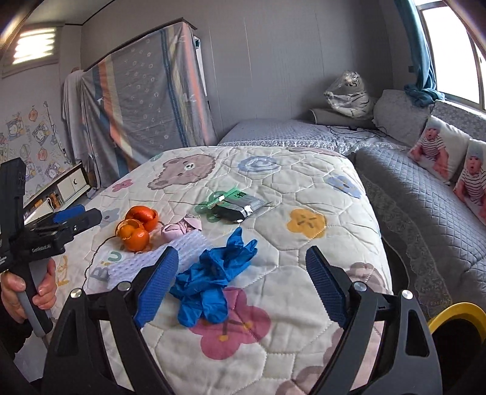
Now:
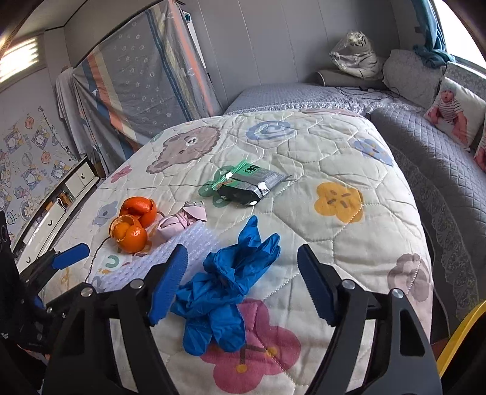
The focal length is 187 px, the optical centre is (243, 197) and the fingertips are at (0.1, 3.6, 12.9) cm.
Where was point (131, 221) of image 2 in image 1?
[137, 224]
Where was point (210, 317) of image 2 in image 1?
[202, 295]
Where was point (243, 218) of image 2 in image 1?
[230, 231]
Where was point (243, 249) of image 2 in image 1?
[229, 249]
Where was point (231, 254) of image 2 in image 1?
[220, 252]
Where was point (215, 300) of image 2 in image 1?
[208, 281]
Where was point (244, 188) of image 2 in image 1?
[233, 208]
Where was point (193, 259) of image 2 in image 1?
[190, 255]
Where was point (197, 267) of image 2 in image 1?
[194, 259]
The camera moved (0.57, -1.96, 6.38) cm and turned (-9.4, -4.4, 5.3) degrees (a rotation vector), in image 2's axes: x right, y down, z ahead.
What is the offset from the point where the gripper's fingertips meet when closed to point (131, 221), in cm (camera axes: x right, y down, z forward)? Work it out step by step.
Same point in image 1: (137, 224)
Lens distortion: noticeable, but triangulation still works here
Without the rotation = (137, 224) rotated by (9.4, 4.4, -5.3) degrees = (158, 201)
Disparity in x = 158 - 131 = 27 px
Pixels from centre = 158 - 243 = -85 px
Depth = (focal length × move right - pixels from centre × move ahead) / disparity = (187 × 0.57 - (-85) × 6.38) / 27 = (106.59 - (-542.3)) / 27 = 648.89 / 27 = 24.0 cm
Right of the camera ≈ -16.5 cm
Down from the camera ≈ 3.5 cm
Offset = (right, down, depth) - fingertips = (-16.5, 3.5, 24.0) - (0.1, 3.6, 12.9) = (-16.6, -0.1, 11.1) cm
Would the fingertips close on that exact spot? no
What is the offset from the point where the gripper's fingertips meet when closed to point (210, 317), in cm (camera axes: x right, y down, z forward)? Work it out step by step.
Same point in image 1: (202, 295)
Lens distortion: too large to triangulate
Estimated depth ≈ 12.4 cm
Right of the camera ≈ -2.6 cm
Down from the camera ≈ 9.5 cm
Offset = (right, down, depth) - fingertips = (-2.6, 9.5, 12.4) - (0.1, 3.6, 12.9) = (-2.7, 5.9, -0.5) cm
Would the fingertips close on that exact spot? no
